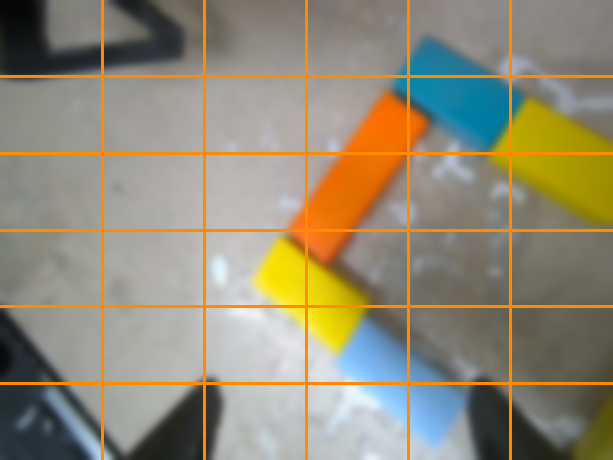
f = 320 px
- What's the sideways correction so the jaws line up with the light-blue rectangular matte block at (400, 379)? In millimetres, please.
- Roughly 29 millimeters to the right.
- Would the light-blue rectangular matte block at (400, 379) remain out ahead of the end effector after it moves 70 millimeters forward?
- no
